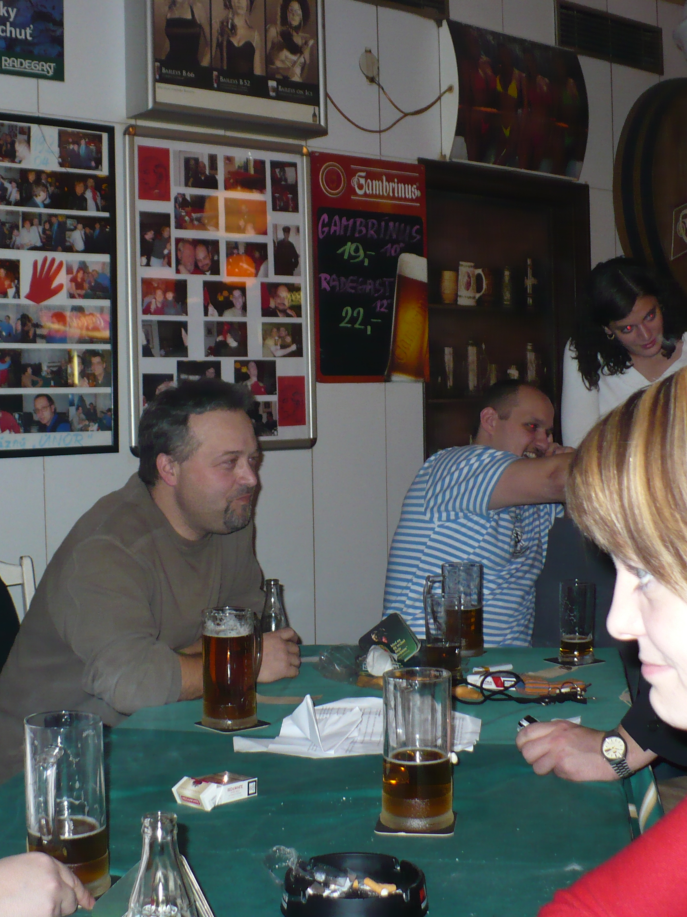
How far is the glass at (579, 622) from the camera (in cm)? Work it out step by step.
Endpoints: (578, 579), (577, 665)
Physical span: about 16.4 cm
Span in pixels = sqrt((578 - 577)^2 + (665 - 579)^2) = 86 px
Focal length: about 1300 px
Distance from the camera = focal length * physical span / span in pixels = 1300 * 16.4 / 86 = 247.9 cm
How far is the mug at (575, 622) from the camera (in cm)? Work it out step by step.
Endpoints: (577, 579), (576, 666)
Physical span: about 16.5 cm
Span in pixels = sqrt((577 - 576)^2 + (666 - 579)^2) = 87 px
Distance from the camera = focal length * physical span / span in pixels = 1300 * 16.5 / 87 = 246.6 cm
